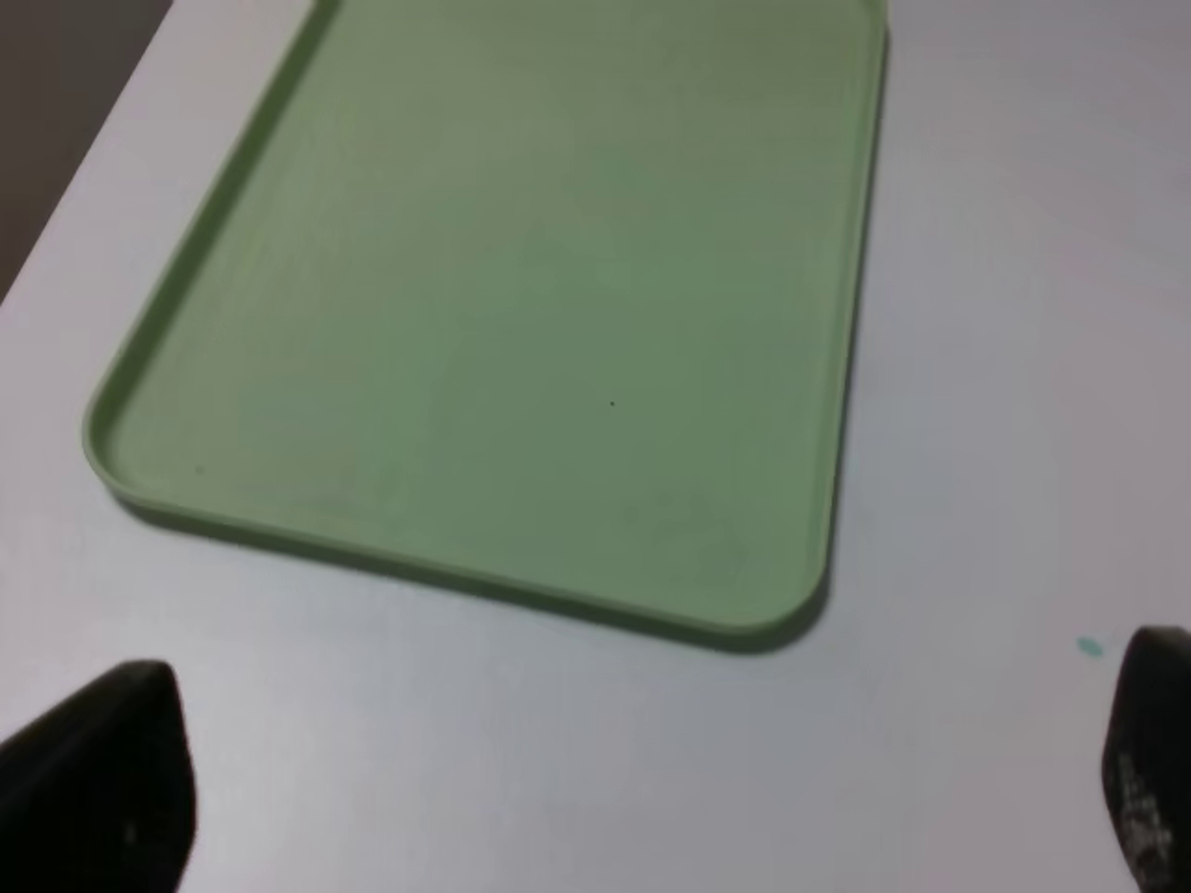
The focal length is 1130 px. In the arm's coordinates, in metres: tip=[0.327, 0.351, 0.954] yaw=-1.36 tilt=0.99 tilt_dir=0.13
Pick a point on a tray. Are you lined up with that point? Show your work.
Tray: at (523, 317)
Going straight down, the gripper lands: below the picture
Error right in the picture ≈ -0.007 m
Error up in the picture ≈ 0.245 m
Picture right, in the arm's axes = (cos(yaw), sin(yaw)) = (cos(-1.36), sin(-1.36)) = (0.209, -0.978)
Picture up, in the arm's axes = (-sin(yaw), cos(yaw)) = (0.978, 0.209)
Move = error right × picture right + error up × picture up = -0.007 × (0.209, -0.978) + 0.245 × (0.978, 0.209) = (0.238, 0.058) m
Target = tip + move = (0.327, 0.351) + (0.238, 0.058) = (0.565, 0.409) m
Distance to move = √(0.238² + 0.058²) = 0.245 m
Lined up (within 0.02 m)? 0.245 ≥ 0.02, so no
